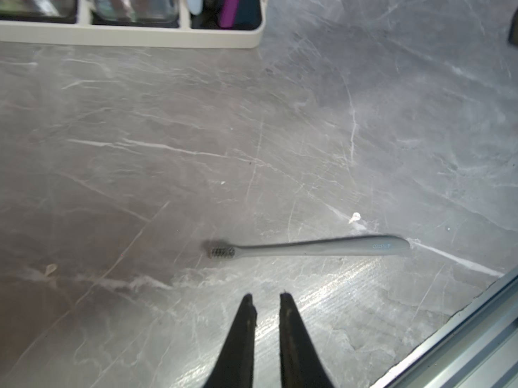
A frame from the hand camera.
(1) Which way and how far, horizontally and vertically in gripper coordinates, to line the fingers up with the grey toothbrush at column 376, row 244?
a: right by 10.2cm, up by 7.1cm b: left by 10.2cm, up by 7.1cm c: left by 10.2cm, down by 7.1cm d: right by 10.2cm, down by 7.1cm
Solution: d
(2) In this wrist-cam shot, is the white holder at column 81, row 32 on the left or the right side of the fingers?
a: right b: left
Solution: b
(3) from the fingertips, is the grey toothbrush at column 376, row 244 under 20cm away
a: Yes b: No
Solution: a
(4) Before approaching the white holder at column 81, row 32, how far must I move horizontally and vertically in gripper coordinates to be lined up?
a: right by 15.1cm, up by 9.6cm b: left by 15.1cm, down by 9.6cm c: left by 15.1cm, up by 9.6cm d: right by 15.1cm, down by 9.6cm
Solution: c
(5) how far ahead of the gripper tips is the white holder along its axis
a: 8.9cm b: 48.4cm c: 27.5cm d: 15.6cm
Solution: d
